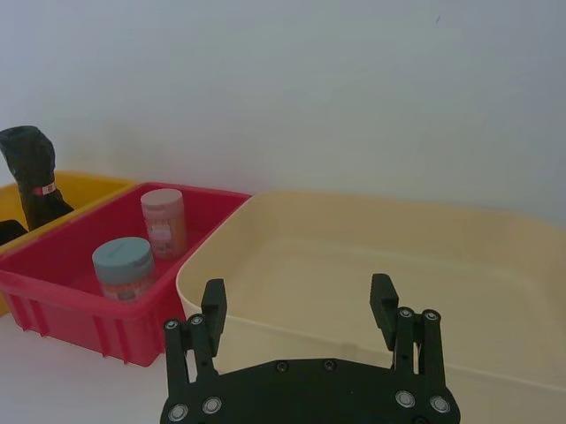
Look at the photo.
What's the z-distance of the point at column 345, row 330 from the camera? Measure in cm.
34.1 centimetres
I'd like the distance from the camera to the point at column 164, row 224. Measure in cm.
41.7 centimetres
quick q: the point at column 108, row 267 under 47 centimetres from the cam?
yep
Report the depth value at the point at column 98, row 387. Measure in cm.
28.4 centimetres
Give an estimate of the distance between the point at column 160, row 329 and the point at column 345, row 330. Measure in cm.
17.3 centimetres
